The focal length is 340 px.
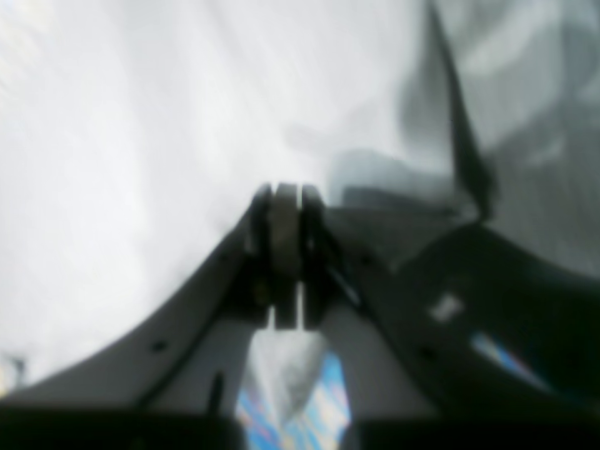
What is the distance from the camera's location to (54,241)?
355mm

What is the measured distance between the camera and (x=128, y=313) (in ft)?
0.944

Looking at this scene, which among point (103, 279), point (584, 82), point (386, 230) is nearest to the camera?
point (584, 82)

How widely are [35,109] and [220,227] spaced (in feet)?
0.972

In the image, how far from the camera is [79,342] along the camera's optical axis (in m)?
0.337

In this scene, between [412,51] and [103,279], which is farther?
[103,279]

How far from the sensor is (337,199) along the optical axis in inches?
6.88

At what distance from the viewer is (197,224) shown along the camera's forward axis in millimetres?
233

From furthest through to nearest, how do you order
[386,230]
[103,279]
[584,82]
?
1. [103,279]
2. [386,230]
3. [584,82]

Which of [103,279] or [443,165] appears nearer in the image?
[443,165]

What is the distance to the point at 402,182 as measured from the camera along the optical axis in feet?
0.516

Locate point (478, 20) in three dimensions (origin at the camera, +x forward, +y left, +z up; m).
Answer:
(0.137, -0.071, 0.081)

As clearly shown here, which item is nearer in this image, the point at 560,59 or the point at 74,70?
the point at 560,59

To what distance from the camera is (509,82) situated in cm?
13.3

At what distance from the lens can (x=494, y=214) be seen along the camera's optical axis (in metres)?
0.139

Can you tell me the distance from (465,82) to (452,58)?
0.039 feet

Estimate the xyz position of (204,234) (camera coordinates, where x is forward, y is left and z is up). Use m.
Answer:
(0.231, 0.065, -0.006)

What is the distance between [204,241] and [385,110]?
0.142m

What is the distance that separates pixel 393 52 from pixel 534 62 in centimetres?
5.5

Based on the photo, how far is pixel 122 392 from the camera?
47mm

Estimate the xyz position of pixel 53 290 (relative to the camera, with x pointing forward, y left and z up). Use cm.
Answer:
(36.3, 26.7, -7.1)

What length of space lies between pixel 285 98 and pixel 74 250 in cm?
27.7

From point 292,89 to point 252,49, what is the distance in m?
0.039
